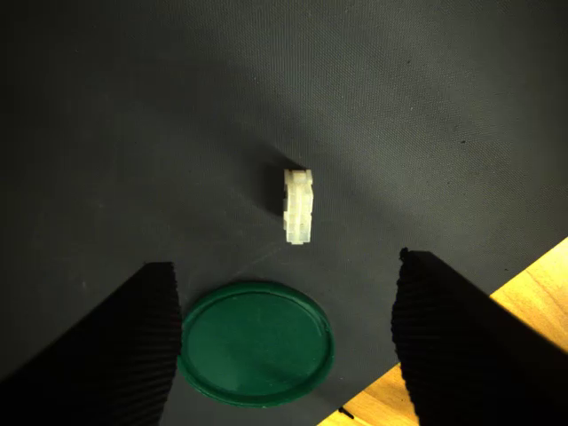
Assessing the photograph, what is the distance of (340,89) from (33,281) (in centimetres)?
14.6

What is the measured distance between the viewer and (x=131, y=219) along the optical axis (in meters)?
0.212

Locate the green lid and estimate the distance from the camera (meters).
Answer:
(256,343), 0.239 meters

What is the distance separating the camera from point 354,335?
9.44 inches

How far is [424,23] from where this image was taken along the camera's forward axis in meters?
0.182

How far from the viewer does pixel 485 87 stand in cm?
19.0

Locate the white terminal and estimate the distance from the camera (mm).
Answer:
(297, 207), 194 mm

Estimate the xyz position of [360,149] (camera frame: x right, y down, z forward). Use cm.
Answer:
(2.9, -2.4, 20.2)

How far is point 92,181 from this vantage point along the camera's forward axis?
20.4 centimetres

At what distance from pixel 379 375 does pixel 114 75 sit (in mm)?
174

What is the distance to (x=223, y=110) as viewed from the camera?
19.5 cm

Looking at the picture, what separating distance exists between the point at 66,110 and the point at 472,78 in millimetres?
142

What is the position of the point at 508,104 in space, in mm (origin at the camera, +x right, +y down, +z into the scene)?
(80, -39, 193)

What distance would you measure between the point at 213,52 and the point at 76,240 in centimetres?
9.2

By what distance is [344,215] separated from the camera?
0.214 meters

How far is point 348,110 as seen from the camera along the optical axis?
0.195 m
